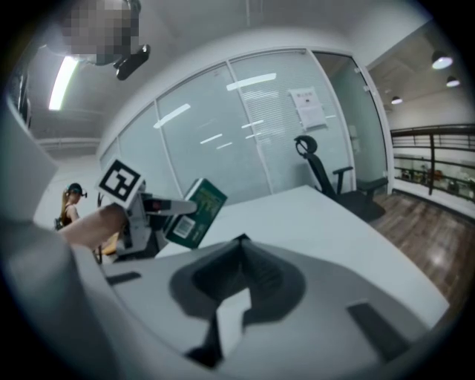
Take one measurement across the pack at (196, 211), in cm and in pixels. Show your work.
Real span ≈ 15.1 cm
Edges: (176, 243), (214, 186)
Span in pixels = sqrt((214 - 176)^2 + (243 - 186)^2) = 69 px
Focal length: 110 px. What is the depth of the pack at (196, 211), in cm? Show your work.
Depth = focal length * real span / span in pixels = 110 * 15.1 / 69 = 24.1 cm
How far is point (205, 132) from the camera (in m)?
1.156
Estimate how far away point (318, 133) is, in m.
1.008
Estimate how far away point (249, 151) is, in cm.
114.5
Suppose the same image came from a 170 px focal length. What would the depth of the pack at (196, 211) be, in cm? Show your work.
Depth = focal length * real span / span in pixels = 170 * 15.1 / 69 = 37.2 cm
